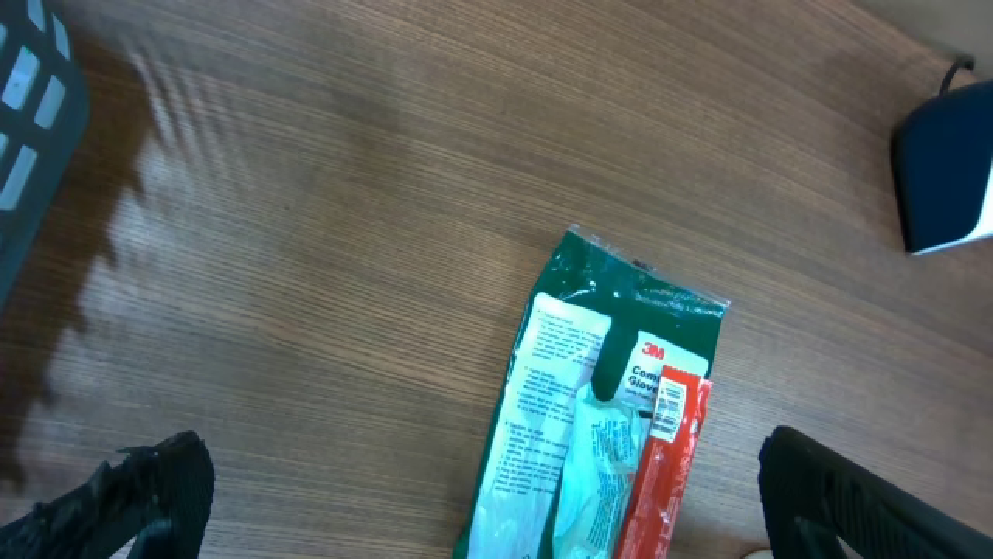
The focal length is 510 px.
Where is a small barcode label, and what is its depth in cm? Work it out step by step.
Position in the image: (671, 402)
Edge pixels: (663, 439), (674, 382)
Span in the image = √((674 − 663)² + (439 − 382)²) = 58 px
Actual span ≈ 3.2 cm
Distance = focal length × actual span / span in the image = 510 × 3.2 / 58 = 28.1 cm
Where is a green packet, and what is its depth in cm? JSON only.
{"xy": [615, 323], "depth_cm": 31.3}
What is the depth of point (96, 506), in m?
0.068
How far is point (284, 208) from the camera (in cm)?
27.7
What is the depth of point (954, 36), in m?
0.415
